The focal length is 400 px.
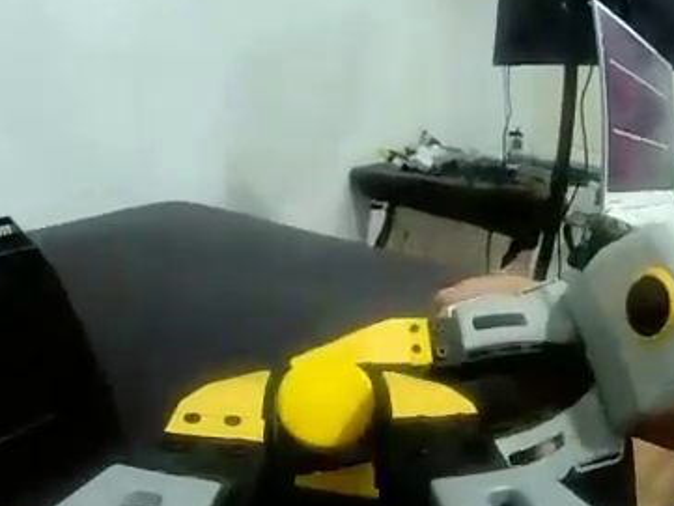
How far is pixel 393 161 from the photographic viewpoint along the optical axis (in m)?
1.307

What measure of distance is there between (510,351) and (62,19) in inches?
24.75

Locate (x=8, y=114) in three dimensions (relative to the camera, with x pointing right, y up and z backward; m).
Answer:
(-0.439, 0.167, -0.371)

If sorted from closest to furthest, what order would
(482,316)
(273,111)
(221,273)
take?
(482,316)
(221,273)
(273,111)

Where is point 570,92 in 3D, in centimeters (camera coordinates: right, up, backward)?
(49.3, 31.5, -67.5)

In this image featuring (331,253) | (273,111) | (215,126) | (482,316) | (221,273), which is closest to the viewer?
(482,316)

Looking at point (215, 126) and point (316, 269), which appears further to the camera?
point (215, 126)

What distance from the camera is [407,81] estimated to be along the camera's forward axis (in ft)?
4.467

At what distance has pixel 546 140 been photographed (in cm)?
189.4

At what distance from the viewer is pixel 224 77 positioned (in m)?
0.697

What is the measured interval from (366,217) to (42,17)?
3.710 feet

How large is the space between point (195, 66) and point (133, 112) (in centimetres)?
15.3

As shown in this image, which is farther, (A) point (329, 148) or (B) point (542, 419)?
(A) point (329, 148)

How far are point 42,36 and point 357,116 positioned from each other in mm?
910

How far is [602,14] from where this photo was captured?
1.031 ft

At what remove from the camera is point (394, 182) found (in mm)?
1164

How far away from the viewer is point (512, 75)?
1867mm

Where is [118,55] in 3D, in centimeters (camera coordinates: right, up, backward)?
(-33.9, 29.6, -49.1)

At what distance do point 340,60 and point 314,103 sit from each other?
0.167 metres

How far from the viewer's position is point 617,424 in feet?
0.398

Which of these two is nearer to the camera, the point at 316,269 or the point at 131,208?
the point at 316,269

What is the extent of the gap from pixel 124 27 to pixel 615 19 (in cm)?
69.7

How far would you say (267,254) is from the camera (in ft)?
1.540
